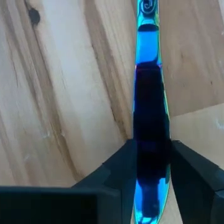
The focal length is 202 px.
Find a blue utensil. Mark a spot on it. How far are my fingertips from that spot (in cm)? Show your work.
Where the fingertips would meet: at (151, 149), depth ≈ 11.0 cm
Blue utensil: at (150, 93), depth ≈ 9.7 cm
Ahead = object depth − fingertip depth = 9.7 − 11.0 = -1.3 cm
Right of the fingertips ≈ -0.1 cm
Down from the fingertips ≈ -2.9 cm
Straight-line distance = √(ahead² + right² + down²) = √((-1.3)² + (-0.1)² + (-2.9)²) = 3.2 cm
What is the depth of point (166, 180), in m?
0.102
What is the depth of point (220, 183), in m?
0.061
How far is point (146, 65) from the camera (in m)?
0.095
